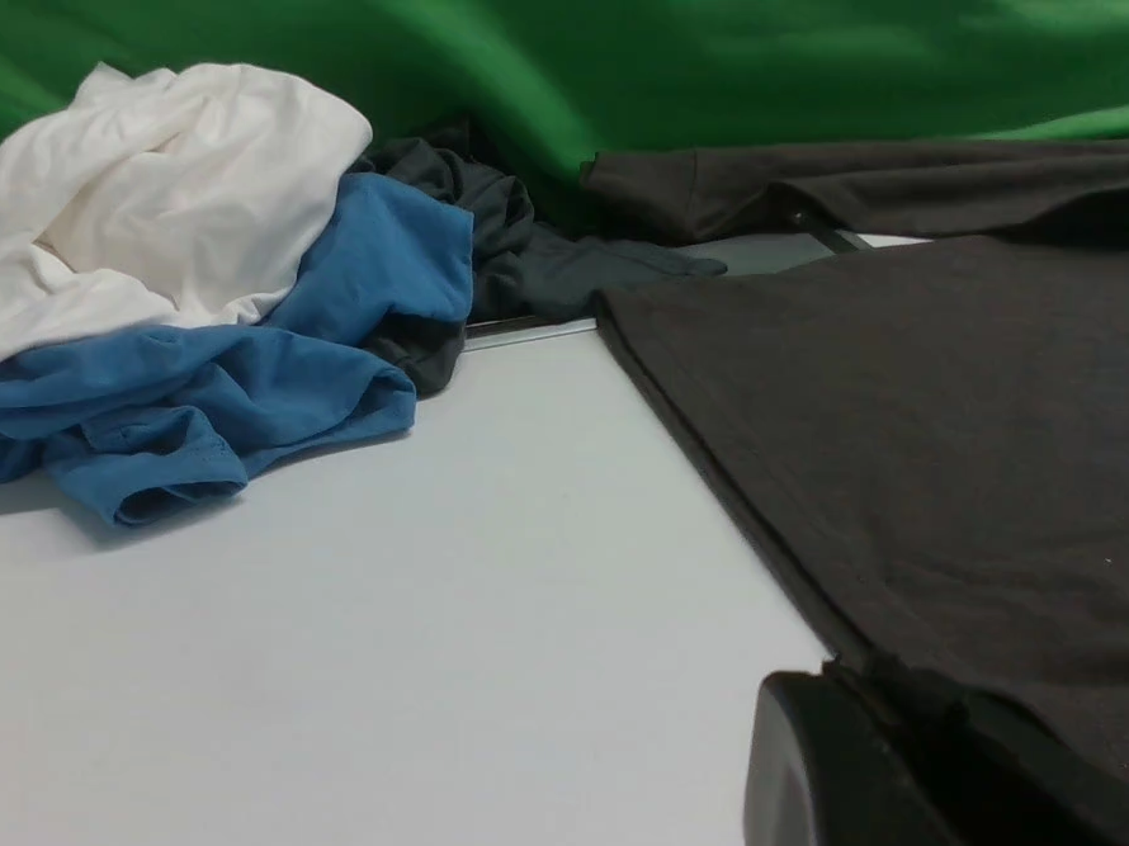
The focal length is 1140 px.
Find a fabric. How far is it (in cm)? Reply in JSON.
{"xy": [151, 410], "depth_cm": 47.1}
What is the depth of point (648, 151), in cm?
66.8
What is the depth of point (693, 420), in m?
0.479
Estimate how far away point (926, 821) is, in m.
0.089
